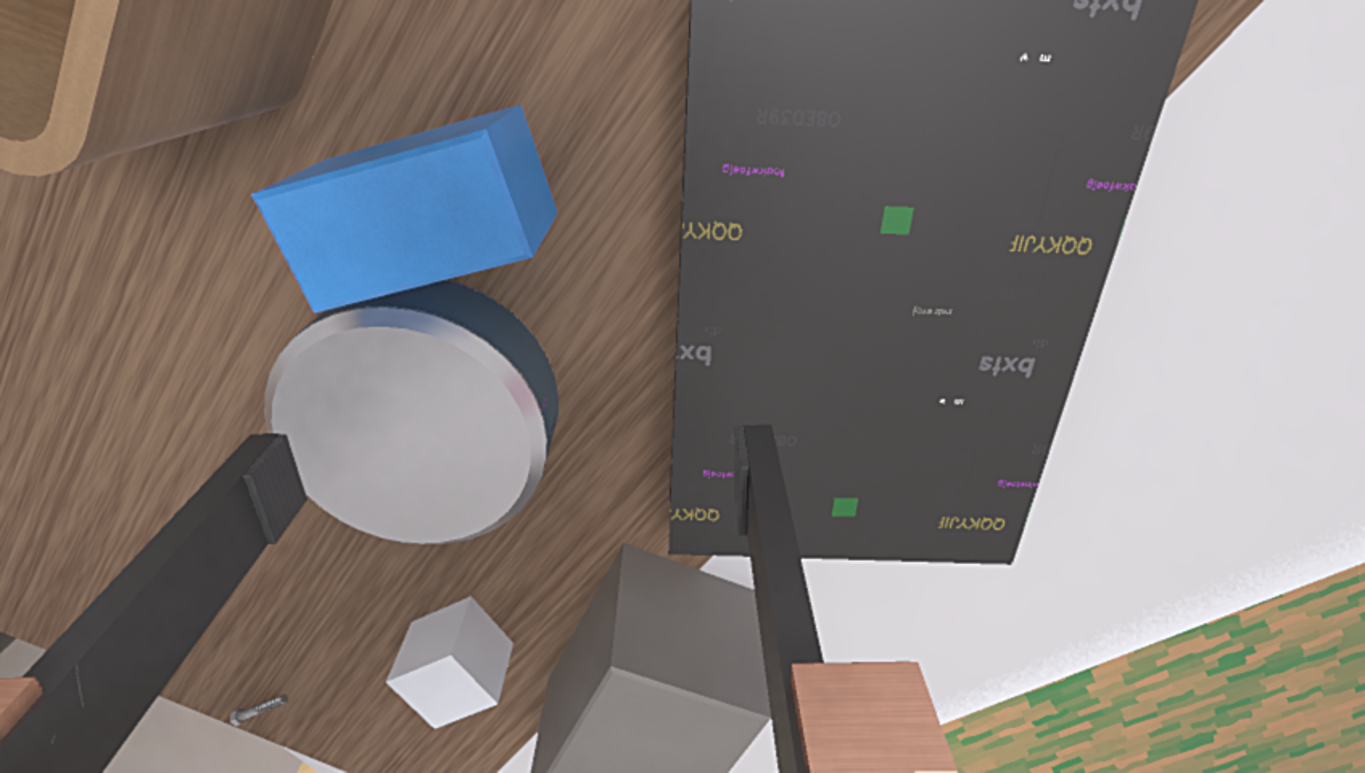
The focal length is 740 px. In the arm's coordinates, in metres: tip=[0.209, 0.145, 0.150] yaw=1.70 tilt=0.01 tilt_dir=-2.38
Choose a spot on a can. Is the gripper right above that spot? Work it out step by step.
Can: at (417, 413)
Going straight down, the gripper lands at: (576, 289)
Error right in the image ≈ -0.045 m
Error up in the image ≈ -0.025 m
Image right, in the arm's axes = (cos(yaw), sin(yaw)) = (cos(1.70), sin(1.70)) = (-0.129, 0.992)
Image up, in the arm's axes = (-sin(yaw), cos(yaw)) = (-0.992, -0.129)
Move = error right × image right + error up × image up = -0.045 × (-0.129, 0.992) + (-0.025) × (-0.992, -0.129) = (0.031, -0.041) m
New position = tip + move = (0.209, 0.145) + (0.031, -0.041) = (0.240, 0.104) m
Length of the move = √(0.031² + (-0.041)²) = 0.051 m
Lined up (within 0.02 m)? 0.051 ≥ 0.02, so no
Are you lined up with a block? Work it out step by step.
Block: at (412, 210)
Going straight down, the gripper lands at: (576, 289)
Error right in the image ≈ -0.031 m
Error up in the image ≈ 0.037 m
Image right, in the arm's axes = (cos(yaw), sin(yaw)) = (cos(1.70), sin(1.70)) = (-0.129, 0.992)
Image up, in the arm's axes = (-sin(yaw), cos(yaw)) = (-0.992, -0.129)
Move = error right × image right + error up × image up = -0.031 × (-0.129, 0.992) + 0.037 × (-0.992, -0.129) = (-0.033, -0.036) m
New position = tip + move = (0.209, 0.145) + (-0.033, -0.036) = (0.176, 0.109) m
Length of the move = √((-0.033)² + (-0.036)²) = 0.049 m
Lined up (within 0.02 m)? 0.049 ≥ 0.02, so no
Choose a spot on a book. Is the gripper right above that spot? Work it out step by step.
Book: at (900, 255)
Going straight down, the gripper lands at: (576, 289)
Error right in the image ≈ 0.093 m
Error up in the image ≈ 0.019 m
Image right, in the arm's axes = (cos(yaw), sin(yaw)) = (cos(1.70), sin(1.70)) = (-0.129, 0.992)
Image up, in the arm's axes = (-sin(yaw), cos(yaw)) = (-0.992, -0.129)
Move = error right × image right + error up × image up = 0.093 × (-0.129, 0.992) + 0.019 × (-0.992, -0.129) = (-0.031, 0.090) m
New position = tip + move = (0.209, 0.145) + (-0.031, 0.090) = (0.178, 0.235) m
Length of the move = √((-0.031)² + 0.090²) = 0.095 m
Lined up (within 0.02 m)? 0.095 ≥ 0.02, so no
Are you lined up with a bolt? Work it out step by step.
Bolt: at (243, 714)
Going straight down, the gripper lands at: (576, 289)
Error right in the image ≈ -0.161 m
Error up in the image ≈ -0.195 m
Image right, in the arm's axes = (cos(yaw), sin(yaw)) = (cos(1.70), sin(1.70)) = (-0.129, 0.992)
Image up, in the arm's axes = (-sin(yaw), cos(yaw)) = (-0.992, -0.129)
Move = error right × image right + error up × image up = -0.161 × (-0.129, 0.992) + (-0.195) × (-0.992, -0.129) = (0.214, -0.135) m
New position = tip + move = (0.209, 0.145) + (0.214, -0.135) = (0.423, 0.010) m
Length of the move = √(0.214² + (-0.135)²) = 0.253 m
Lined up (within 0.02 m)? 0.253 ≥ 0.02, so no
